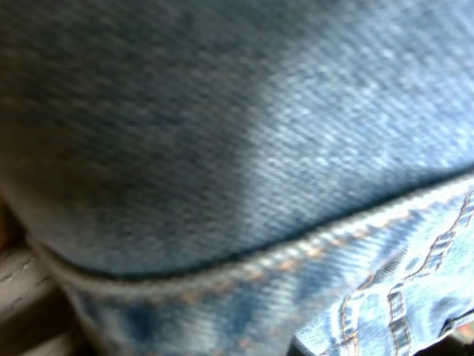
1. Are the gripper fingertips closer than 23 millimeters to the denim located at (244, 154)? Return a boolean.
False
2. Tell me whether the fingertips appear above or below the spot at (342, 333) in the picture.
Above
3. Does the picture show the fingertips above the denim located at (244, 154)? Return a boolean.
False
